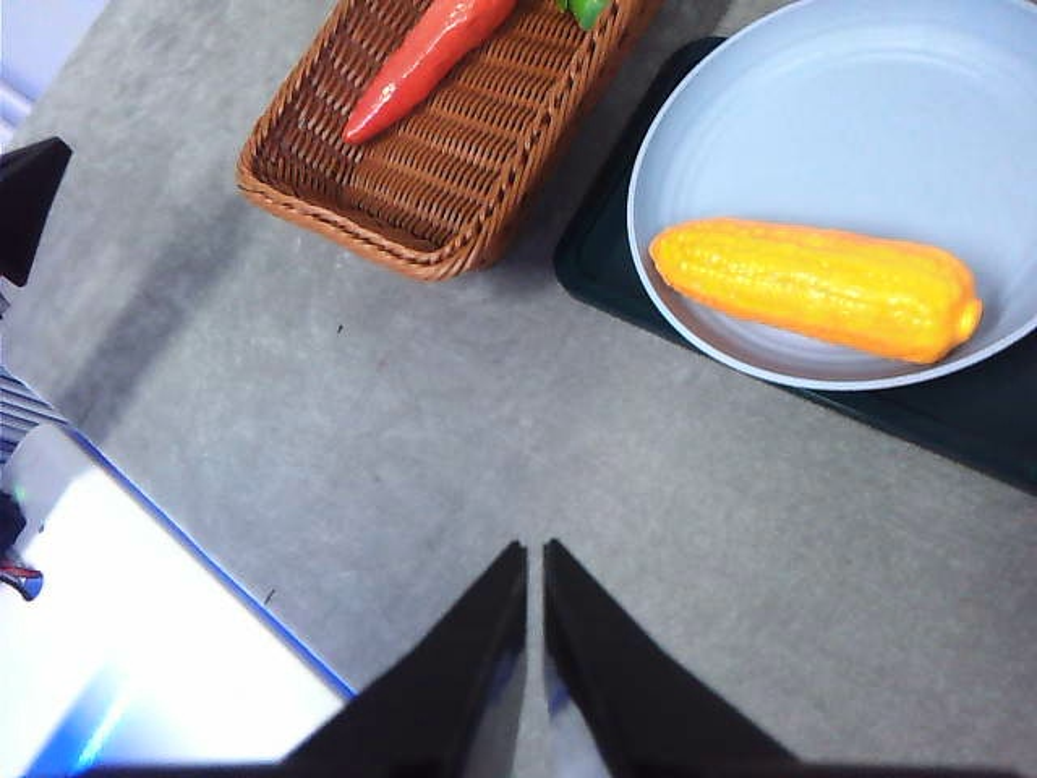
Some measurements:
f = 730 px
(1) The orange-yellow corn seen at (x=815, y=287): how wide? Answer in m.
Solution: It measures about 0.044 metres.
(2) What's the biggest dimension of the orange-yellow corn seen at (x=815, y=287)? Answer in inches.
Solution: It's about 5.2 inches long.
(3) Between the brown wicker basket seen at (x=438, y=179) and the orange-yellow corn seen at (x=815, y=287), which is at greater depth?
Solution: The brown wicker basket lies farther out.
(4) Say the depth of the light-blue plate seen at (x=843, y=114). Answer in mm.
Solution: Somewhere near 353 millimetres.
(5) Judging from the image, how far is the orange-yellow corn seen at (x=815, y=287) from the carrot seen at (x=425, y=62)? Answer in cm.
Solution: 27.9 centimetres
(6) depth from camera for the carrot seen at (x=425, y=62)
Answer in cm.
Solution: I'd say 44.0 centimetres.
